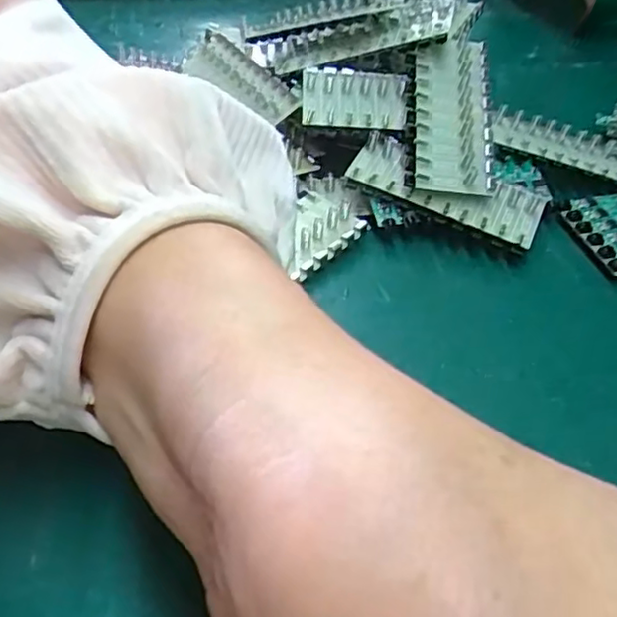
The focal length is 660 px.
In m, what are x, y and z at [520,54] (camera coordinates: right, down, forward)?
(0.133, -0.160, 0.415)

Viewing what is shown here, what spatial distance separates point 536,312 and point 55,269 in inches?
7.22

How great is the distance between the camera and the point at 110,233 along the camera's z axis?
14.6 cm

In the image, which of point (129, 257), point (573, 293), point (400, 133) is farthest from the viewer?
point (400, 133)

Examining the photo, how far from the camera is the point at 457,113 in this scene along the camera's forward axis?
10.96 inches

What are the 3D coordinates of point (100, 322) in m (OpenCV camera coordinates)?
(-0.045, 0.003, 0.144)

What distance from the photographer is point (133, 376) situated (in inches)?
5.24

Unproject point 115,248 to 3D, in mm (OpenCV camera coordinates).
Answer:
(-42, -13, 143)

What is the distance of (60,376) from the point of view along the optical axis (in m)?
0.150

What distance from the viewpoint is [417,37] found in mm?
293

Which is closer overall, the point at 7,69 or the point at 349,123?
the point at 7,69

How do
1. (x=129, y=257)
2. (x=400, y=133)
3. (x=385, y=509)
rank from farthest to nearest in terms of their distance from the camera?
1. (x=400, y=133)
2. (x=129, y=257)
3. (x=385, y=509)

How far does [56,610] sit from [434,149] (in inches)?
8.30

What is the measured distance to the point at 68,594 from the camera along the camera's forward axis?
6.57 inches

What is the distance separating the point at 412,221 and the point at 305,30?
0.387ft

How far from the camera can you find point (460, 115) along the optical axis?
278 mm

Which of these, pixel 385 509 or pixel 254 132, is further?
pixel 254 132

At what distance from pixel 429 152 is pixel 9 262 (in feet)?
0.565

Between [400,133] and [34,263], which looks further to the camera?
[400,133]

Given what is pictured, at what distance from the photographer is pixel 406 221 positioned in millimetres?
273

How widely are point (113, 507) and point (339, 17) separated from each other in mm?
234

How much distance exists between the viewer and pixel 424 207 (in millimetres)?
271

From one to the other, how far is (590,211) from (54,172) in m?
0.222
